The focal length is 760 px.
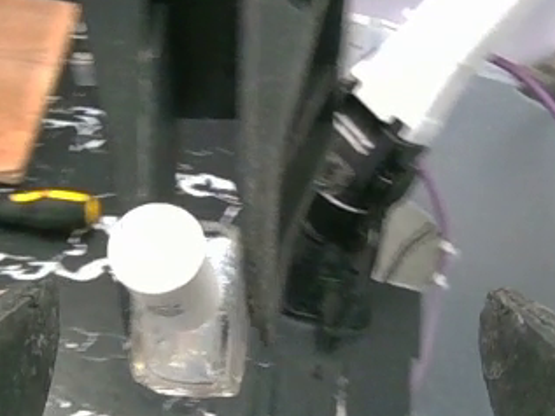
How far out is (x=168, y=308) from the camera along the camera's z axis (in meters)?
0.130

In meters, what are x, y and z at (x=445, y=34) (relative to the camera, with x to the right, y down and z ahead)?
(0.115, -0.119, 0.516)

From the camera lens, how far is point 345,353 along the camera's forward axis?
0.594 meters

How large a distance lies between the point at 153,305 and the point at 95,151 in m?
0.547

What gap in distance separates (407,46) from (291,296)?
21.3 centimetres

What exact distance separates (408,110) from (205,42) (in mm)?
341

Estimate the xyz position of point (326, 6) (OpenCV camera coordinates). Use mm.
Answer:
(12, -47, 177)

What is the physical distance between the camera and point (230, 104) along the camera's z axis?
0.731ft

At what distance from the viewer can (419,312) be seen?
2.083ft

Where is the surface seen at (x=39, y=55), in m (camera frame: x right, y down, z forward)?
(-0.218, -0.140, 0.693)

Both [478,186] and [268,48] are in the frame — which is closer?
[268,48]

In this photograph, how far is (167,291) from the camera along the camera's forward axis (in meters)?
0.123

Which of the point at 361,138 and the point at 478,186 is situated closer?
the point at 361,138

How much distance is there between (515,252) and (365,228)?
0.178 m

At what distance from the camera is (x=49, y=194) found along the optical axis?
584 millimetres

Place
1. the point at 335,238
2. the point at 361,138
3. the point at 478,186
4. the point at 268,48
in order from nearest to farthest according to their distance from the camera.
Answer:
the point at 268,48 < the point at 361,138 < the point at 335,238 < the point at 478,186

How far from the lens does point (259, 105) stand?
171mm

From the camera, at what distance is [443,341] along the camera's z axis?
624 mm

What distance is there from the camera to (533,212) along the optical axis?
738mm

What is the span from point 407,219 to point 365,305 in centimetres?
10.9

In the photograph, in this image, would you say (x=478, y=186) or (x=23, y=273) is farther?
(x=478, y=186)

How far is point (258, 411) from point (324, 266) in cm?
13.1

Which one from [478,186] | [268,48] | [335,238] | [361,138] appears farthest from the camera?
[478,186]
